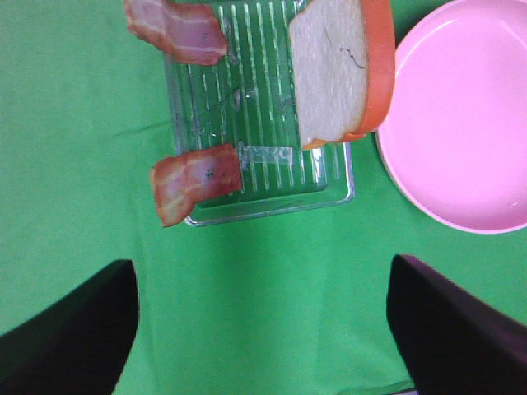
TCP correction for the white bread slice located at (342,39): right 5.3 cm, up 6.4 cm
